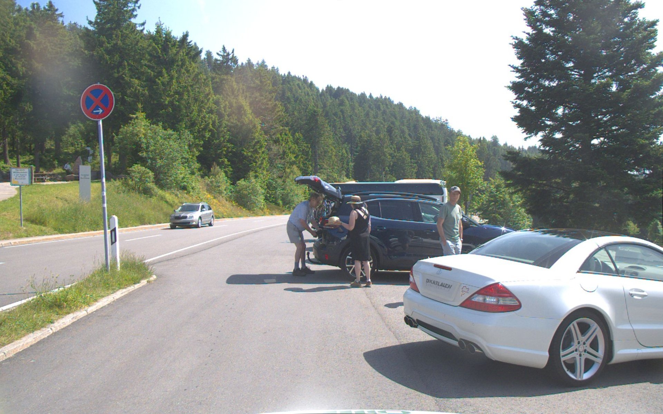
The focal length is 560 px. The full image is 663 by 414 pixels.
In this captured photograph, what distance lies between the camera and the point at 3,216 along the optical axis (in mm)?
28171

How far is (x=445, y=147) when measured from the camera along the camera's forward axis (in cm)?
2627

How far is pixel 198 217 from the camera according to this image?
3361cm

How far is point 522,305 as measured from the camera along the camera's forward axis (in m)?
4.76

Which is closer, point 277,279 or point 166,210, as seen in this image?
point 277,279

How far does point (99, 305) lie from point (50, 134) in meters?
61.6

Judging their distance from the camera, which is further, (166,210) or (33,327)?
(166,210)

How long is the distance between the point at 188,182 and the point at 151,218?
614 inches

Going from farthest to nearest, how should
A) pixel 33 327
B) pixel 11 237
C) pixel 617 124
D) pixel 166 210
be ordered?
pixel 166 210, pixel 11 237, pixel 617 124, pixel 33 327

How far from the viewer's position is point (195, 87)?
60.1 metres

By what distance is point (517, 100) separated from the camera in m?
21.7

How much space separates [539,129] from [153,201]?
34.6 m

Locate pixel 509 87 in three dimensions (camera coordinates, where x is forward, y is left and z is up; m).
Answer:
(21.44, -6.65, 4.27)

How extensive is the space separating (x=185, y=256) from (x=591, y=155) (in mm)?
12716

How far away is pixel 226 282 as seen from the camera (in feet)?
33.9

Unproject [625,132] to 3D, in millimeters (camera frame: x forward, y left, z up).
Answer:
(18119, -9363, 2212)

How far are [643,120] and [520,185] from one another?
4.26 metres

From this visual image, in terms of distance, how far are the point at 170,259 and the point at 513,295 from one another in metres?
11.1

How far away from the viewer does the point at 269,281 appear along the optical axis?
1071 centimetres

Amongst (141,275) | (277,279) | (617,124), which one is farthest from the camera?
(617,124)

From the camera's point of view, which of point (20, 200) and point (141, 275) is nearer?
point (141, 275)

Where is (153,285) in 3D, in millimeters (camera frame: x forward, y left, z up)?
(9862, 3242, -1389)

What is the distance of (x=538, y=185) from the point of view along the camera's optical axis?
19783 mm
